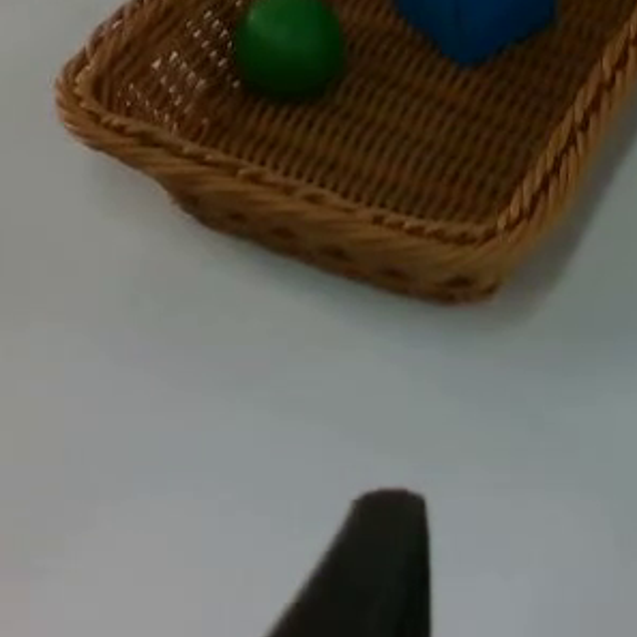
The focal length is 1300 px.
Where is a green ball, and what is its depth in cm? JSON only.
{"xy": [288, 39], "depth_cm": 51.1}
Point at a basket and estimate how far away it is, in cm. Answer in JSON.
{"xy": [417, 181], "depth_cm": 50.4}
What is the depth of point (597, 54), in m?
0.551
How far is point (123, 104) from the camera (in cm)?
48.8
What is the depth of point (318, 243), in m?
0.460
